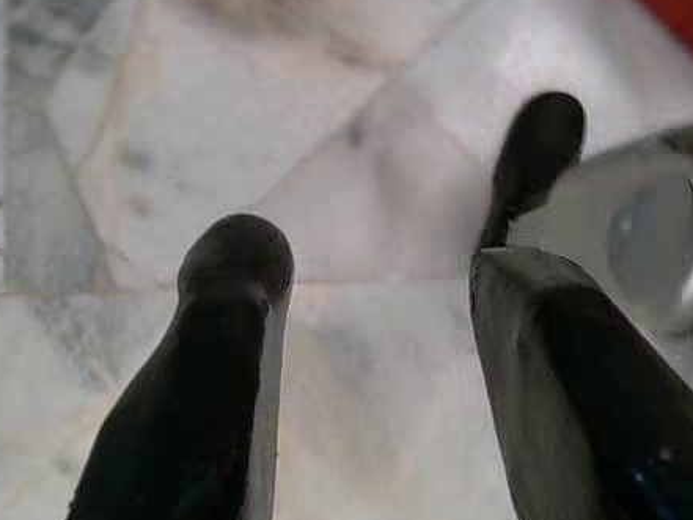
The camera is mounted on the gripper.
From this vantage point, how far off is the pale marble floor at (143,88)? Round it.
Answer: Approximately 60cm.
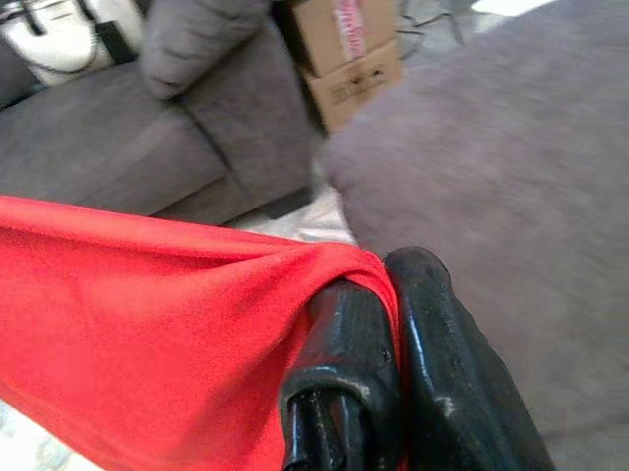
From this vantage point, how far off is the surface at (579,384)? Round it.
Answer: Approximately 22cm.
